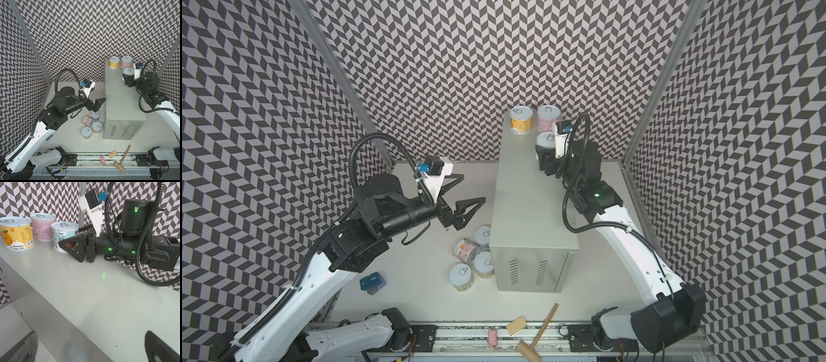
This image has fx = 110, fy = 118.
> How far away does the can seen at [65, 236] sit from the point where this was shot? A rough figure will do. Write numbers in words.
eleven inches
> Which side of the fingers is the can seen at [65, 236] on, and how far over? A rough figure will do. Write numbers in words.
two inches left
